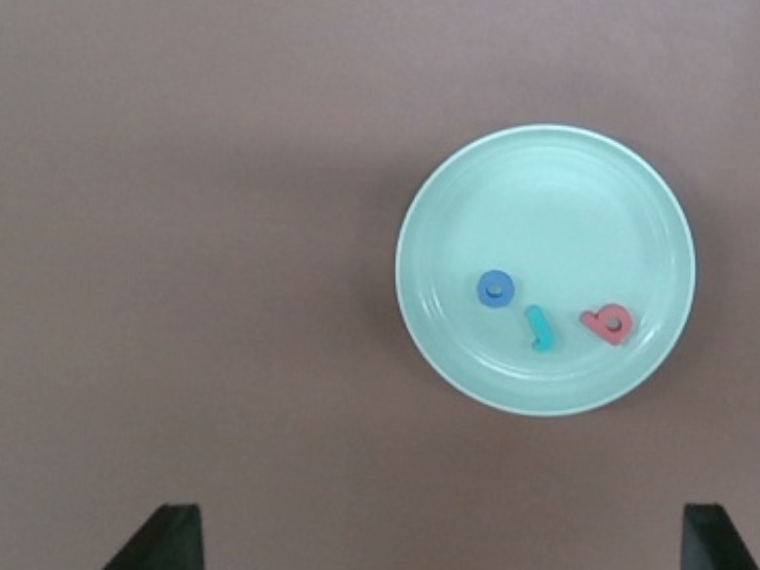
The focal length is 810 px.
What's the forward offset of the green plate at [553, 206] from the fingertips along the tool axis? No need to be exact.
0.39 meters.
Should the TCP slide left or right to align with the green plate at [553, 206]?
Right.
